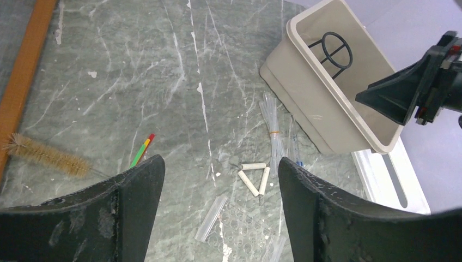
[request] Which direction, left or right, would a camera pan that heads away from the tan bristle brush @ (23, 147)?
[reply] right
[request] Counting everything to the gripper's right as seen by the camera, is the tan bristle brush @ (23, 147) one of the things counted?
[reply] no
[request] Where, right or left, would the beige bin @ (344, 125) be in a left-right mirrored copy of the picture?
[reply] left
